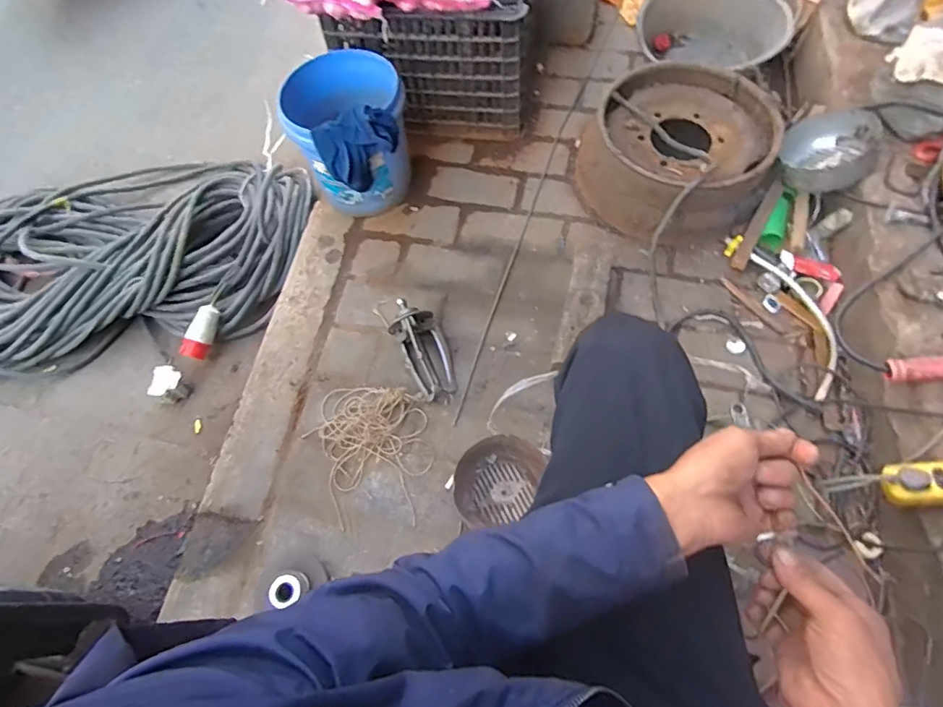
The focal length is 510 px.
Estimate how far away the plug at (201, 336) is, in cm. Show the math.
Endpoints: (211, 304), (190, 358)
Physical span ≈ 14.3 cm
Span in pixels = √((211 − 190)² + (358 − 304)²) = 58 px
Distance from the camera = focal length × physical span ÷ span in pixels = 510 × 14.3 ÷ 58 = 125.7 cm
